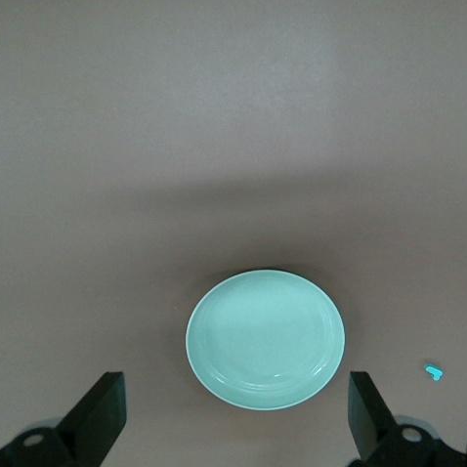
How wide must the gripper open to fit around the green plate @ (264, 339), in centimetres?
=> 19.7 cm.
